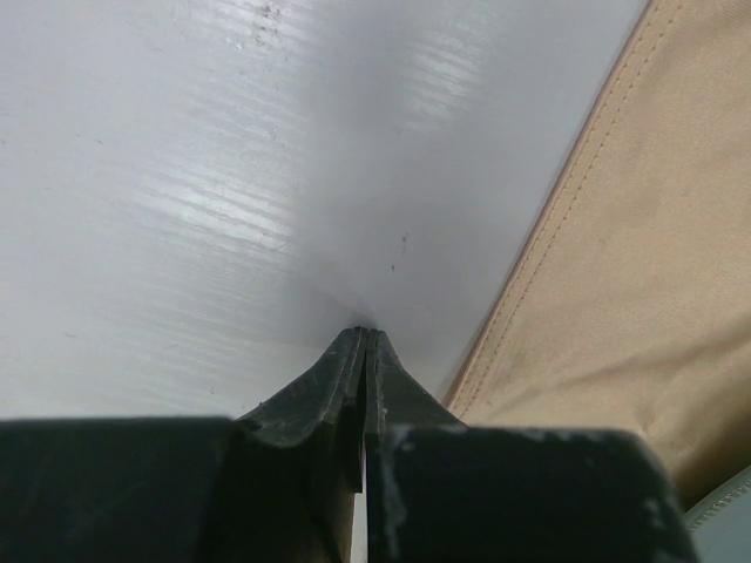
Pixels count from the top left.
[INFO] the grey-green plate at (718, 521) lateral offset from the fingertips: 5.6 inches right
